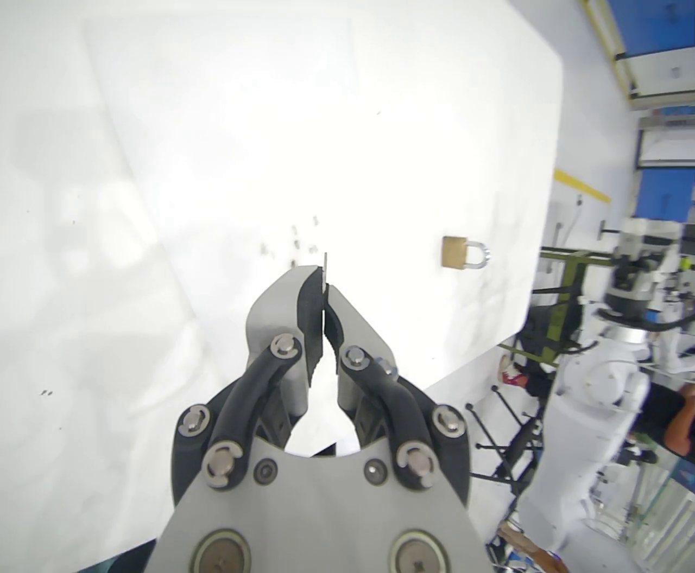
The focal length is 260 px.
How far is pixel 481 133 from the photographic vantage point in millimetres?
359

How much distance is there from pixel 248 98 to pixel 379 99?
13.5cm

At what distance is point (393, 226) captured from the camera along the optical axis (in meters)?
0.304

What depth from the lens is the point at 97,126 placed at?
5.64 inches

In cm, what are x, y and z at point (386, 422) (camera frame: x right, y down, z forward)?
(1.6, 3.6, 7.0)

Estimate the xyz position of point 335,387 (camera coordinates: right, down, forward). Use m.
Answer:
(0.007, 0.118, 0.313)

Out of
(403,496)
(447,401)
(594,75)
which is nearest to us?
(403,496)

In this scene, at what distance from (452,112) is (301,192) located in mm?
242

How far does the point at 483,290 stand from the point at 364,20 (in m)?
0.434

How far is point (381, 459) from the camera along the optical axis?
6.1cm

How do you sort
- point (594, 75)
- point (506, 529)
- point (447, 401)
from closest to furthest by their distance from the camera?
point (447, 401) < point (594, 75) < point (506, 529)

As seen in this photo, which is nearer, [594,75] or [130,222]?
[130,222]

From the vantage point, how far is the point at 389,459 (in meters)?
0.061

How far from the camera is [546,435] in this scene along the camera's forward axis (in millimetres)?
434

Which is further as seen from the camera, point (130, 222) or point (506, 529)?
point (506, 529)

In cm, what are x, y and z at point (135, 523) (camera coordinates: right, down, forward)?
(-17.7, 21.4, 21.5)

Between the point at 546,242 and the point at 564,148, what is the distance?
0.837 metres

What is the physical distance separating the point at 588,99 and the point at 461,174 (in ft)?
11.721

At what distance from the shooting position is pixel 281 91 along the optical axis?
198mm

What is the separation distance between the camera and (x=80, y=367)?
168 mm

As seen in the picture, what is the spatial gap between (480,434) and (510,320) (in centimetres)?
259.1

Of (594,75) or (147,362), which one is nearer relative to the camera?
(147,362)

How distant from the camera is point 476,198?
39.0cm
